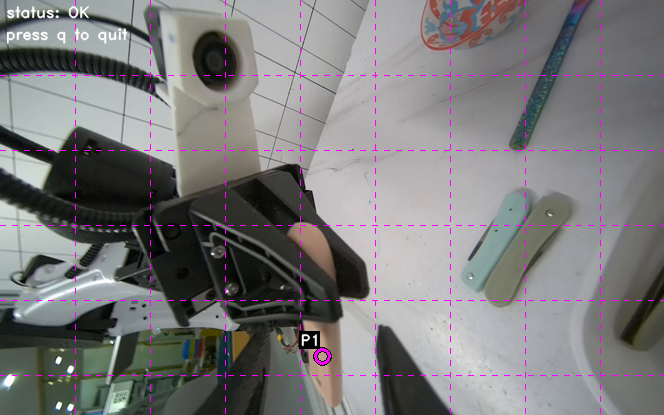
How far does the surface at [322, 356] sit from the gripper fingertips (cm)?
1.7
